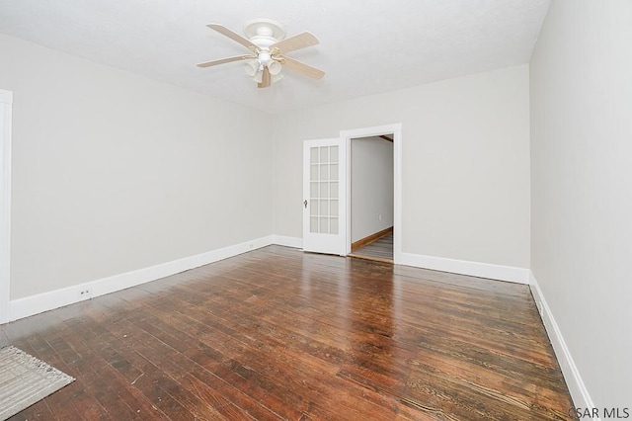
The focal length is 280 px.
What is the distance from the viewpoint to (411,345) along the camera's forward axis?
2250mm

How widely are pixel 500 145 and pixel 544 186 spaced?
1.23 metres

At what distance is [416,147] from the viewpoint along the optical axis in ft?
14.2

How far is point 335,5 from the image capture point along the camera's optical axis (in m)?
2.29

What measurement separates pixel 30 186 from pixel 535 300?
5.38 m

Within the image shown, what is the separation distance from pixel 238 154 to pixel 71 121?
2.45 m

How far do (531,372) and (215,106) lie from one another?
509cm

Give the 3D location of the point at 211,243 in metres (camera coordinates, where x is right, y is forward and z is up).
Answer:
(-1.77, 4.74, -0.56)

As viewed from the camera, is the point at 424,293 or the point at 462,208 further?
the point at 462,208

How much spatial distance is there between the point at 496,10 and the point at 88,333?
14.9 feet

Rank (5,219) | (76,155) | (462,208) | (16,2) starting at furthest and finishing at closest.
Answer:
(462,208), (76,155), (5,219), (16,2)

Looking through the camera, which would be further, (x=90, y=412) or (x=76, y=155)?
(x=76, y=155)

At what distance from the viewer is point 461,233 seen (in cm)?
402

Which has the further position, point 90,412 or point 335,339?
point 335,339

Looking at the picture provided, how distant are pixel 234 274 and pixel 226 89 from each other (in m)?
2.80

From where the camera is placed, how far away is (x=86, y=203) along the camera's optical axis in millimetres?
3242

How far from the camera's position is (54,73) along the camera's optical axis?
2973mm

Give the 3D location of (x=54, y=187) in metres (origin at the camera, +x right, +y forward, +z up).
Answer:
(-2.80, 3.00, 0.25)

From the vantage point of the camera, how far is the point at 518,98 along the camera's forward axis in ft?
11.6

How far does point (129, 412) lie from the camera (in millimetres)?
1607

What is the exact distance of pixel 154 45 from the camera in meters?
2.95

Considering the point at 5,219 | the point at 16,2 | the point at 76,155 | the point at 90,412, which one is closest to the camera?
the point at 90,412

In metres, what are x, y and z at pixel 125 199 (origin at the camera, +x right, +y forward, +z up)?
(-2.45, 3.61, 0.15)
